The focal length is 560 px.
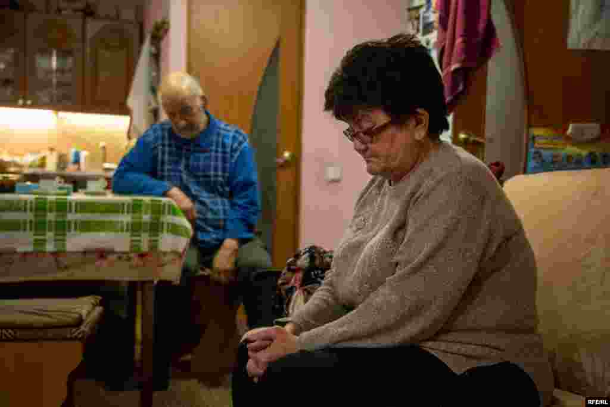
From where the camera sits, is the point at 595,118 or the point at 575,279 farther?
the point at 595,118

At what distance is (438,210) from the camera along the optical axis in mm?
1001

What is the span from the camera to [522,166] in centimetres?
204

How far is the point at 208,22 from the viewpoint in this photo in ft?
10.9

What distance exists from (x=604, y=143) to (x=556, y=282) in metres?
0.90

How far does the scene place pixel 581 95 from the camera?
1989 millimetres

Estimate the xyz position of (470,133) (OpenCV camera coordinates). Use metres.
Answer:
(0.72, -0.30, 2.44)

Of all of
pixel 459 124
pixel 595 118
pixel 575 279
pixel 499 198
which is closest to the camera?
pixel 499 198

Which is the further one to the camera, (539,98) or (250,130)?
(250,130)

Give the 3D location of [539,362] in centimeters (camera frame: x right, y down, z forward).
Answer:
(43, 29, 104)

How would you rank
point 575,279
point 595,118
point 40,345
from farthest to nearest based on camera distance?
1. point 595,118
2. point 40,345
3. point 575,279

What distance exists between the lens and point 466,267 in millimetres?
976

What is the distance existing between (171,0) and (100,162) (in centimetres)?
216

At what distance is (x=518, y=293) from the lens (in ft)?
3.41

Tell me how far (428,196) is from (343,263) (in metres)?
0.31

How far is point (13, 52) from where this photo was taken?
4.84 meters

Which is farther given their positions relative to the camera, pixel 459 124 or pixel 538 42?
pixel 459 124

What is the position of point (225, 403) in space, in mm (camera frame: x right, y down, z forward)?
(-299, 752, 2102)

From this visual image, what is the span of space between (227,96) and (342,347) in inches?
102

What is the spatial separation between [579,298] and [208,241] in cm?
162

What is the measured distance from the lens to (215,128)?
8.46 feet

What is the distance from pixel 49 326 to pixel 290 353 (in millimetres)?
886

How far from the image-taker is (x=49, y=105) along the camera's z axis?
488 centimetres
